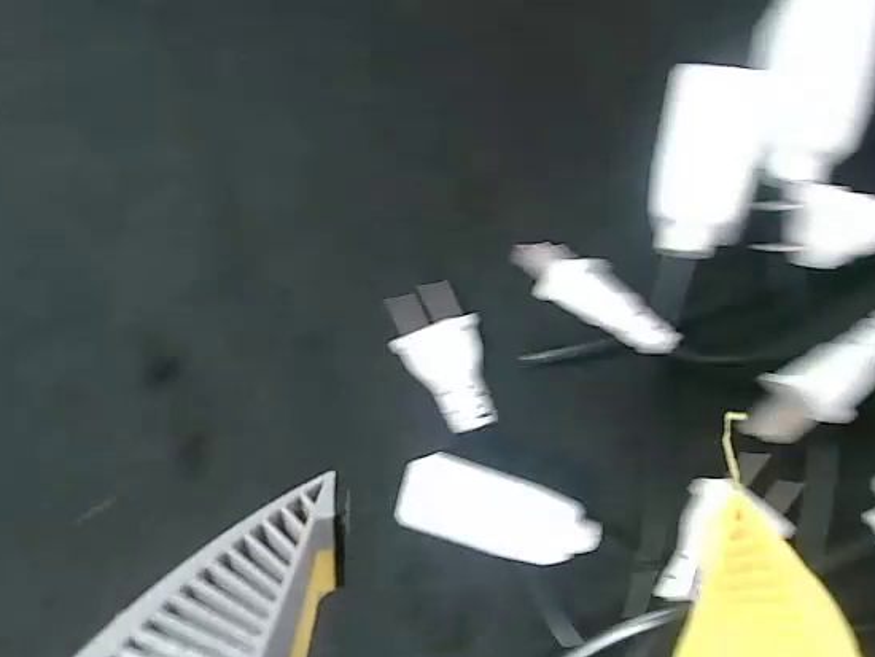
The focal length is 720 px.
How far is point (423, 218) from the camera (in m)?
0.273
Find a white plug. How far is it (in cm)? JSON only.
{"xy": [584, 287], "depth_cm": 25.3}
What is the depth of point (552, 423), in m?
0.249
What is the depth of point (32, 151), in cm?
32.2
